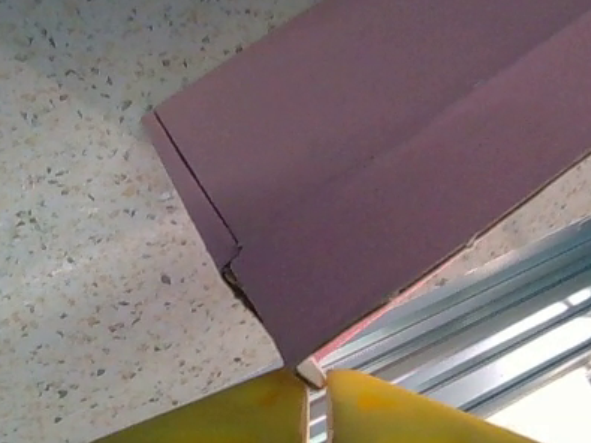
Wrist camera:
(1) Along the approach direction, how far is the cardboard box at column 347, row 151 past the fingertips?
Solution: 45 mm
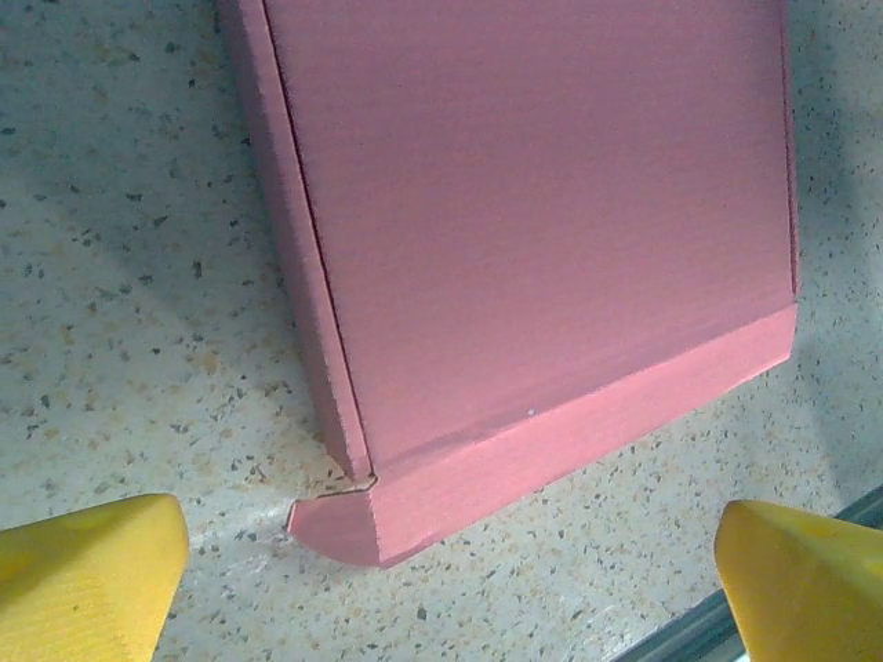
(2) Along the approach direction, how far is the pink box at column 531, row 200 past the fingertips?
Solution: 83 mm
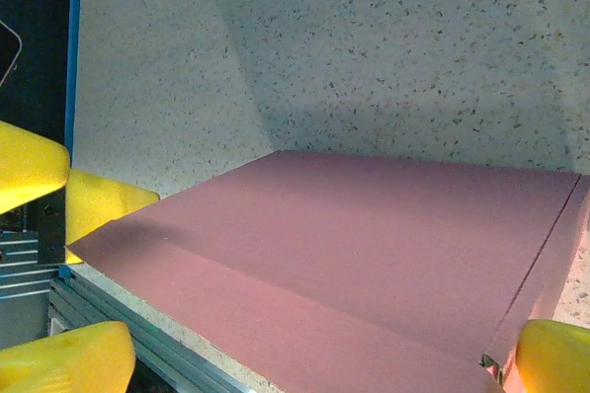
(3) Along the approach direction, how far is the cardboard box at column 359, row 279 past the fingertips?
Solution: 35 mm
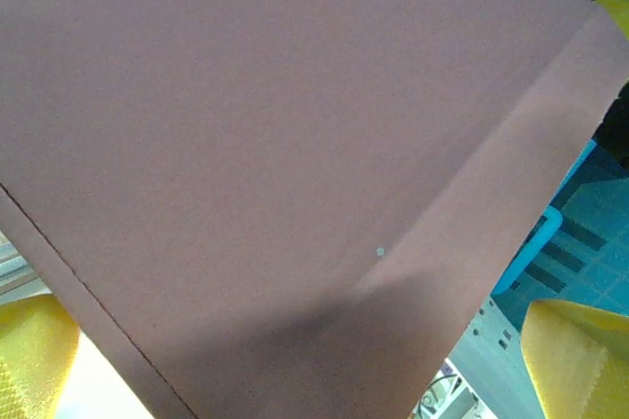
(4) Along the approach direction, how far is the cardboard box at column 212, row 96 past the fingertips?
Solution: 36 mm
